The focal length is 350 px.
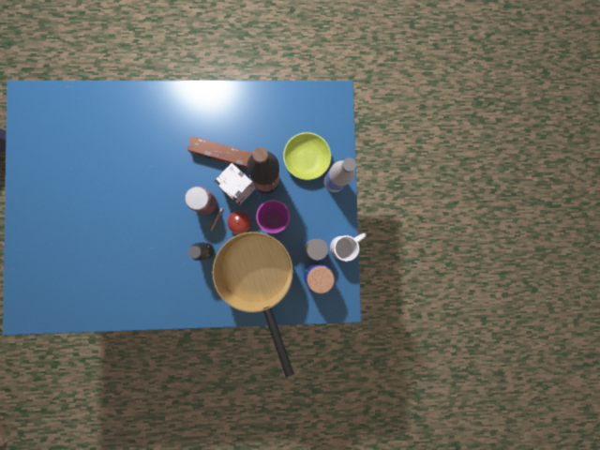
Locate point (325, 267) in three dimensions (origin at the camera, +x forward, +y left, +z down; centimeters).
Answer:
(90.2, -6.6, 10.9)

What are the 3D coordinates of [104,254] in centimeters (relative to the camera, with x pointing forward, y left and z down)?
(98.1, 54.1, 8.2)

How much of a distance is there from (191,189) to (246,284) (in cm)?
30.0

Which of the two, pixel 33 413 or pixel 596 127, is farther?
pixel 596 127

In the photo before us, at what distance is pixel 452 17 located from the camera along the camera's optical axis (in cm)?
186.8

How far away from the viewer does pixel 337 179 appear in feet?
2.86

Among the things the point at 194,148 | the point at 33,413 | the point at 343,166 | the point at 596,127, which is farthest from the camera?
the point at 596,127

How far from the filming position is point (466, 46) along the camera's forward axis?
1.86 m

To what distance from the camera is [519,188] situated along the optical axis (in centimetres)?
184.0

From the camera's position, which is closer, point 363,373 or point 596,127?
point 363,373

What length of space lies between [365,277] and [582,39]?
5.686 ft

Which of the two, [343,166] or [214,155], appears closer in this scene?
[343,166]

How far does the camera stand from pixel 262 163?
2.421ft

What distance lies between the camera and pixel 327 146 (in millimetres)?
991

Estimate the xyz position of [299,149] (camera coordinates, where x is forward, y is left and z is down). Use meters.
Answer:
(1.020, 0.001, -0.217)

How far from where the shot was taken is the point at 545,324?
1.81 metres

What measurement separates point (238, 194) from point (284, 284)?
28.9 cm

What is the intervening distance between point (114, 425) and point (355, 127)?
1.86m

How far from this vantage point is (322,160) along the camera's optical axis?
101.6 cm

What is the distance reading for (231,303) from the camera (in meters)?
0.89

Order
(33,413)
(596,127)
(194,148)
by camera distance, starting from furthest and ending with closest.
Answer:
1. (596,127)
2. (33,413)
3. (194,148)

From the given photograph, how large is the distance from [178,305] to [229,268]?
0.17 m

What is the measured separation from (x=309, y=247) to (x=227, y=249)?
232 mm
